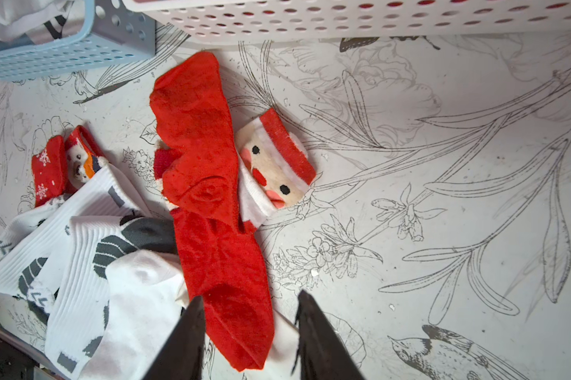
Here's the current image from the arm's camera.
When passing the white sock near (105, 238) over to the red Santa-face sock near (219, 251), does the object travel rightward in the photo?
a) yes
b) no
a) yes
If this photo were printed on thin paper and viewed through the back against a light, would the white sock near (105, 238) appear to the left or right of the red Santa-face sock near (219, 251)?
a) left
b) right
b) right
